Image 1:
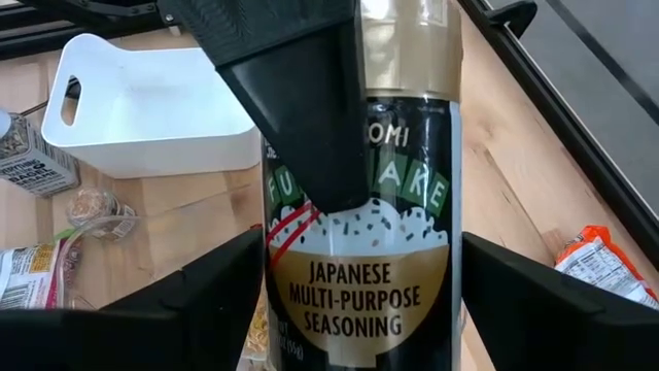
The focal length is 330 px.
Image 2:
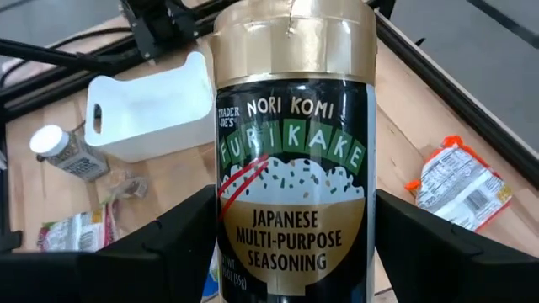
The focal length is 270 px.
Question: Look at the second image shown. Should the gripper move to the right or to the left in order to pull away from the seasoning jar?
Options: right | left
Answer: right

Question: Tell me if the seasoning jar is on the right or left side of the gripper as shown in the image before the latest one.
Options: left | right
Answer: left

